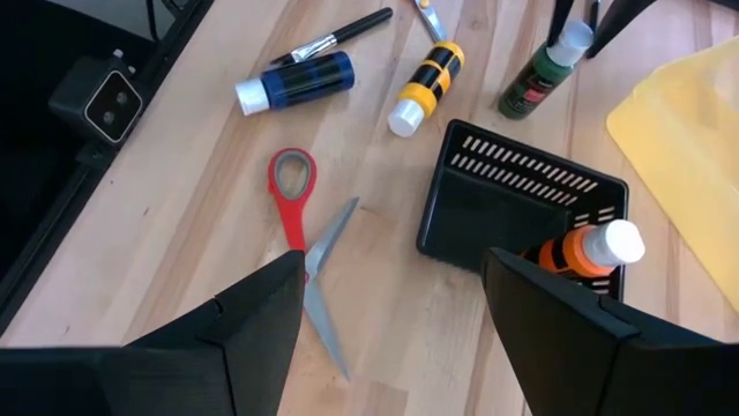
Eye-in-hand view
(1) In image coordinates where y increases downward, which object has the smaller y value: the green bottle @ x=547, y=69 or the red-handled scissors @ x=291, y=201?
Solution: the green bottle
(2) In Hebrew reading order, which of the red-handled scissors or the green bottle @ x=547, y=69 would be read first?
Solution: the green bottle
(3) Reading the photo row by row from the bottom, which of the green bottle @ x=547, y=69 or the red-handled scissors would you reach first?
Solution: the red-handled scissors
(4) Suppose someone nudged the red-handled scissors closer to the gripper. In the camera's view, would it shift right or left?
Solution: right
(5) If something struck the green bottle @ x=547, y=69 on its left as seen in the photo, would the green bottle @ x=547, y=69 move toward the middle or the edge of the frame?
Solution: the edge
